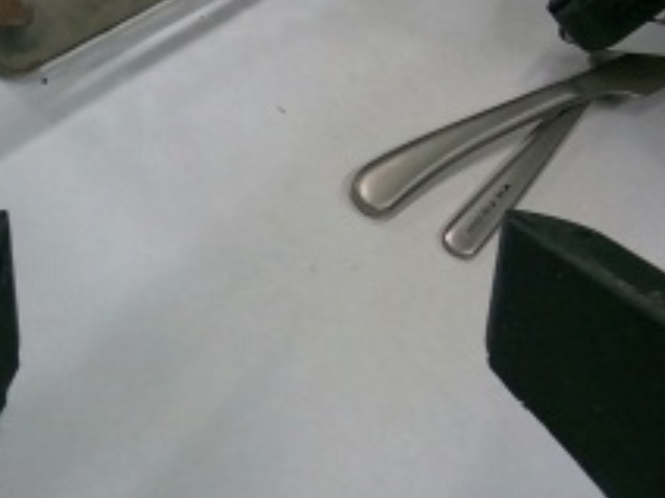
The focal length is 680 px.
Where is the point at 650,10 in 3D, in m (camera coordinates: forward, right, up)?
(0.280, 0.119, 0.091)

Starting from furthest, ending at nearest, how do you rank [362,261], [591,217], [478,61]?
1. [478,61]
2. [591,217]
3. [362,261]

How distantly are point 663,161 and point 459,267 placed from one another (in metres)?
0.116

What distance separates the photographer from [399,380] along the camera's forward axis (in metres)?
0.211

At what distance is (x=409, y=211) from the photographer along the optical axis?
0.246m

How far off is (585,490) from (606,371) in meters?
0.143

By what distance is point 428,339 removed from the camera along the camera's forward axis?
221 mm

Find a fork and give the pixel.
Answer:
(516,195)

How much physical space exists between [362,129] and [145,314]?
11.2 cm

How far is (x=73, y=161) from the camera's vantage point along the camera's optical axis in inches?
8.43

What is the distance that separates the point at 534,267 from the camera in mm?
94

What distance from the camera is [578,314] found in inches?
3.45

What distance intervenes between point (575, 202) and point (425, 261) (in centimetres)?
7.2

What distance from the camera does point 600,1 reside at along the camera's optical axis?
0.278 m

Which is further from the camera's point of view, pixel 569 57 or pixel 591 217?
pixel 569 57

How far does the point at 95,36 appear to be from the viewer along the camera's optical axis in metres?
0.241

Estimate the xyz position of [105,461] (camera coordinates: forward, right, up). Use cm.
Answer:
(17.1, -5.9, -5.5)
